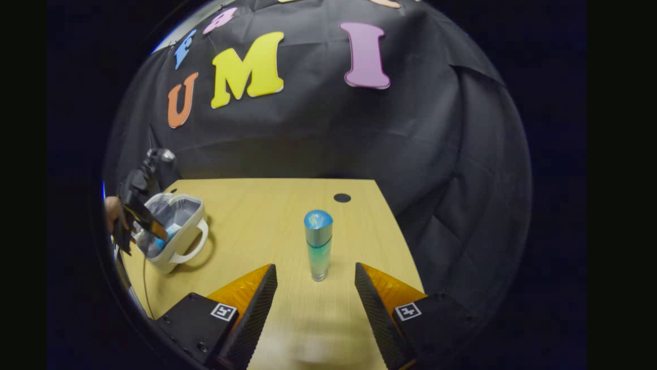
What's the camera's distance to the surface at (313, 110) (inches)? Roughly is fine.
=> Estimated at 21 in.
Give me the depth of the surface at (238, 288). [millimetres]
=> Approximately 87 mm.
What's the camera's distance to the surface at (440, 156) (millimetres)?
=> 582 mm.
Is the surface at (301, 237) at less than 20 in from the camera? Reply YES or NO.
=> YES
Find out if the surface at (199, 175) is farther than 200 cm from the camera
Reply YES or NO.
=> NO
